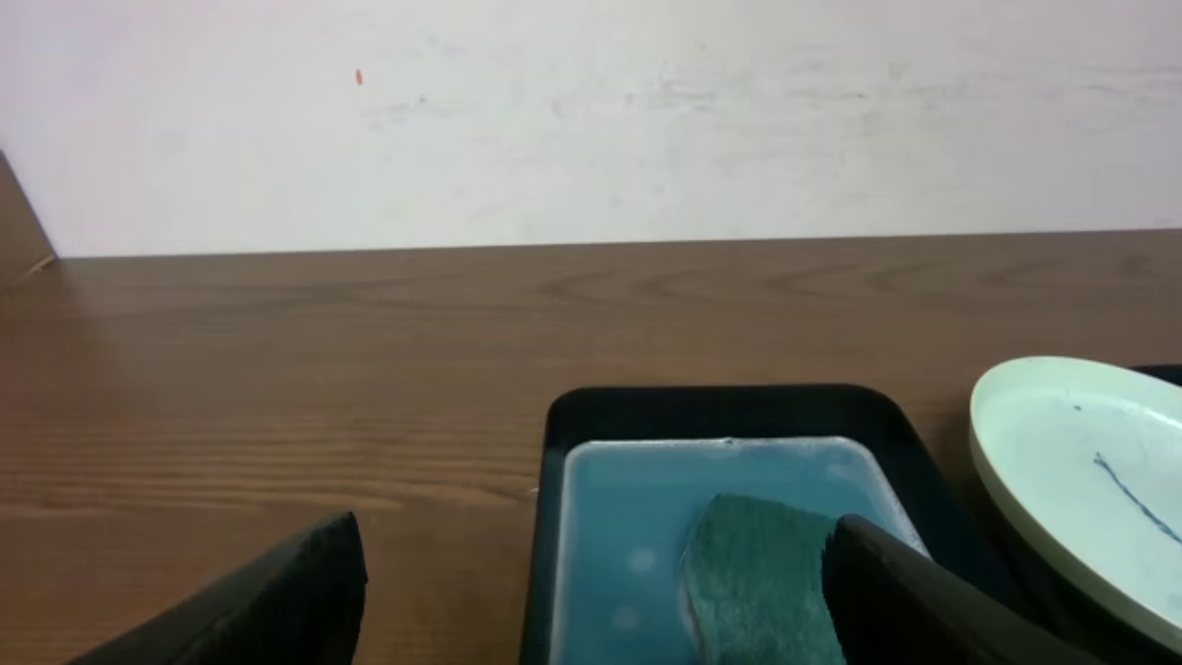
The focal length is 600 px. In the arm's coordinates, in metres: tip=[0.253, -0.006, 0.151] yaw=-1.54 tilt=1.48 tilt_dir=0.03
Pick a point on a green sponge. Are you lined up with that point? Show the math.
Green sponge: at (758, 538)
Going straight down, the gripper lands: below the picture
Gap right in the picture ≈ 0.071 m
Gap up in the picture ≈ 0.114 m
Picture right, in the arm's axes = (cos(yaw), sin(yaw)) = (cos(-1.54), sin(-1.54)) = (0.031, -1.000)
Picture up, in the arm's axes = (-sin(yaw), cos(yaw)) = (1.000, 0.031)
Move = gap right · picture right + gap up · picture up = 0.071 · (0.031, -1.000) + 0.114 · (1.000, 0.031) = (0.116, -0.067) m
Goal = tip + move = (0.253, -0.006) + (0.116, -0.067) = (0.369, -0.073) m
Distance to move = √(0.116² + (-0.067)²) = 0.134 m
Lined up (within 0.02 m)? 0.134 ≥ 0.02, so no
